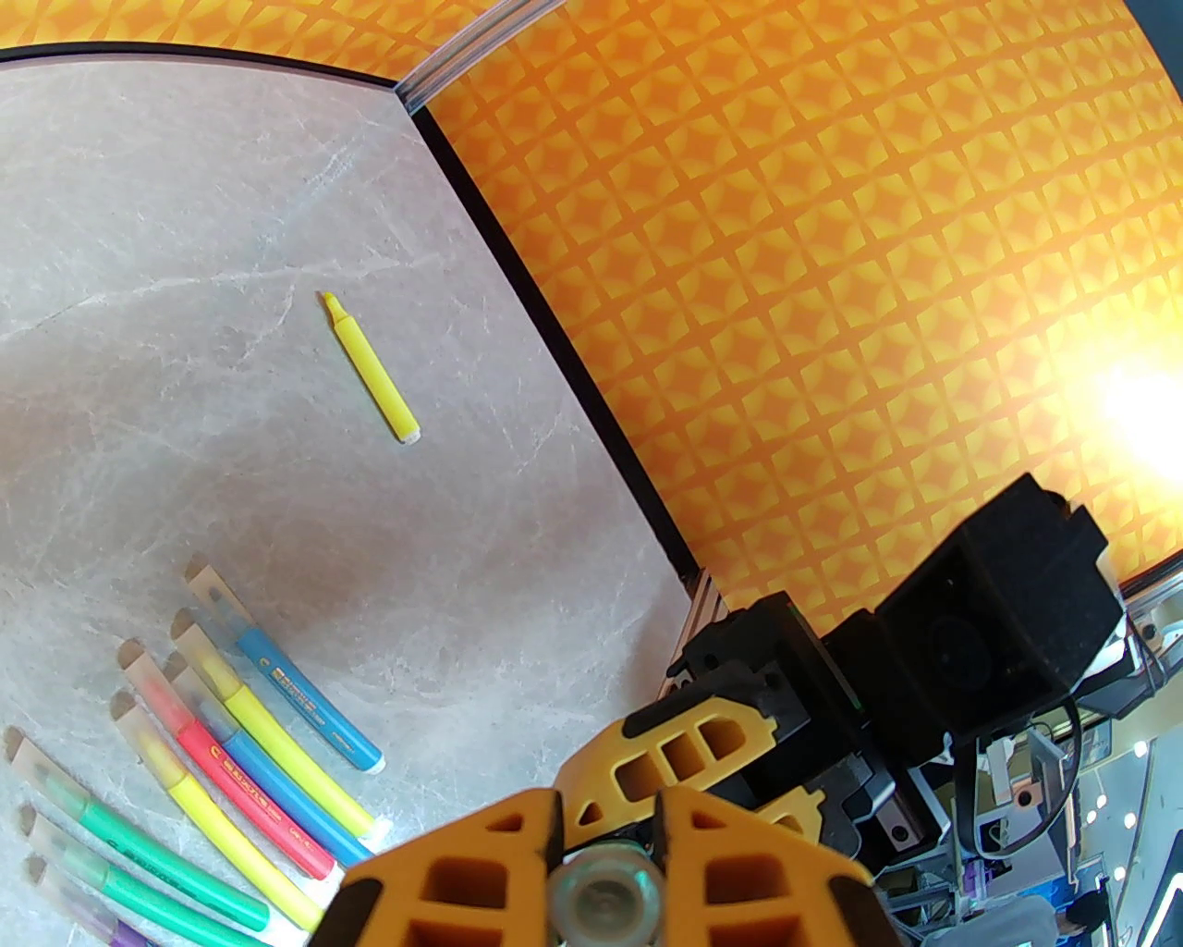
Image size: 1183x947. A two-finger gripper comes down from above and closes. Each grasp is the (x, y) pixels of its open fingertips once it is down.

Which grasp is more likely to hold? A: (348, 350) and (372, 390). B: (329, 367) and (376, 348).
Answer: B

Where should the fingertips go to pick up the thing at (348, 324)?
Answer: [[342, 395], [397, 380]]

